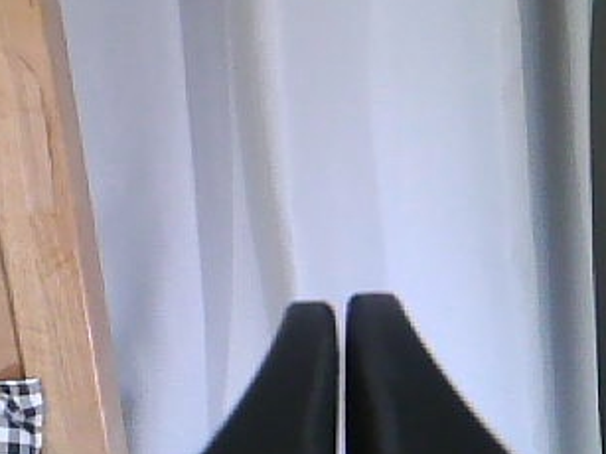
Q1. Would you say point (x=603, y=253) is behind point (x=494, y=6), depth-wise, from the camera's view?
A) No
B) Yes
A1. B) Yes

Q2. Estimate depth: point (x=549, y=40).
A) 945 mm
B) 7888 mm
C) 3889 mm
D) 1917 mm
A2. A) 945 mm

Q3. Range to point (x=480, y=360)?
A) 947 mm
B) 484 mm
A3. A) 947 mm

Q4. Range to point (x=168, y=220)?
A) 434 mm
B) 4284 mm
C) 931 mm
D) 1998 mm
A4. C) 931 mm

